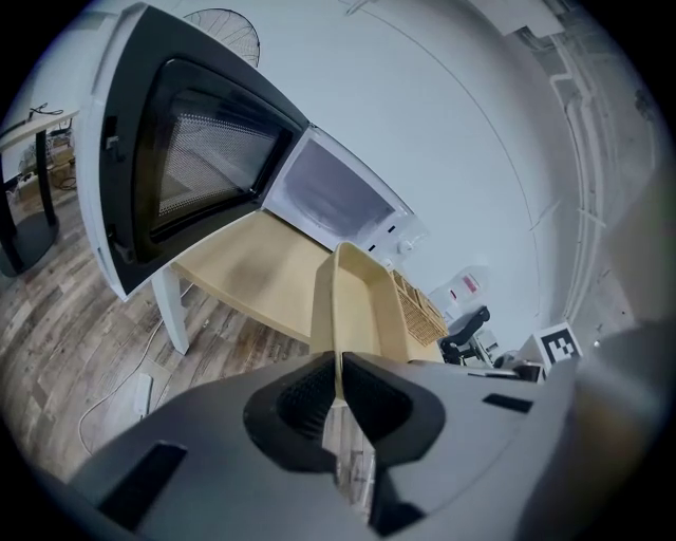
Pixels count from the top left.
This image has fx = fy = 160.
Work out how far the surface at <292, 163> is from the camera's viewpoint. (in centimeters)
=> 35.4 cm.
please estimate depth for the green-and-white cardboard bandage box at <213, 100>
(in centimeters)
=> No green-and-white cardboard bandage box in view.
